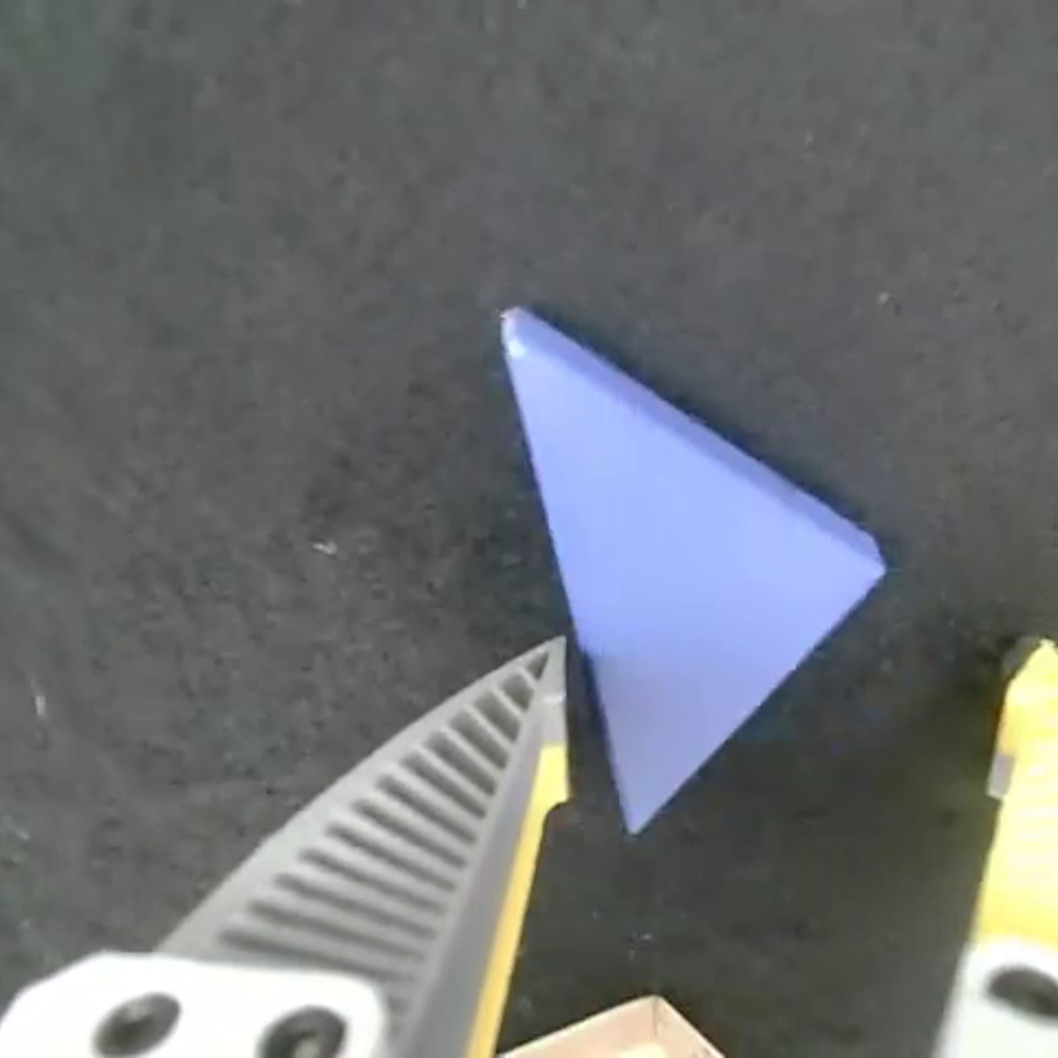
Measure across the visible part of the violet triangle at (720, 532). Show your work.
Real size: about 3.0 cm
Edge pixels: (559, 574), (826, 505)
Apparent size = sqrt((826 - 559)^2 + (574 - 505)^2) = 276 px
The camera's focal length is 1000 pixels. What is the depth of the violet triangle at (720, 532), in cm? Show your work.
Distance from the camera = focal length * real size / apparent size = 1000 * 3.0 / 276 = 10.9 cm
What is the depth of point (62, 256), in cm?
9.8
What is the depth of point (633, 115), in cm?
9.0
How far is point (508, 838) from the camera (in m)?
0.098
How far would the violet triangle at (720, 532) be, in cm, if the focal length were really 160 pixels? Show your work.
Distance from the camera = focal length * real size / apparent size = 160 * 3.0 / 276 = 1.7 cm
